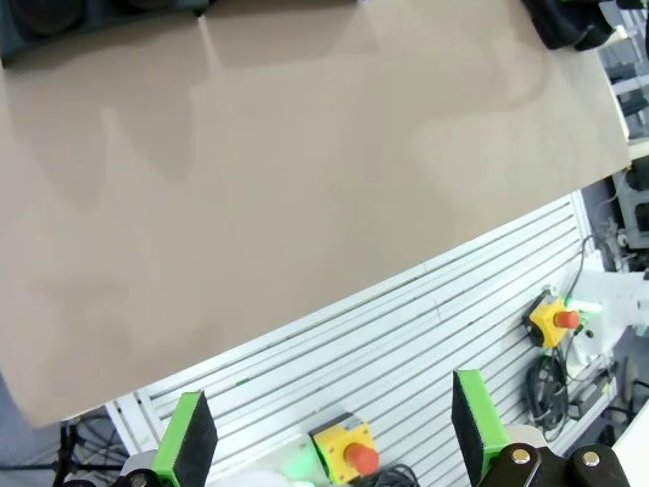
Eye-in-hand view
Tell me the distance between the camera and the surface at [146, 224].
It's roughly 412 mm from the lens.
What's the distance from my viewpoint to the surface at [401, 311]?
Somewhere near 697 mm.
Camera-to-surface at [24, 275] range?
That's 355 mm.
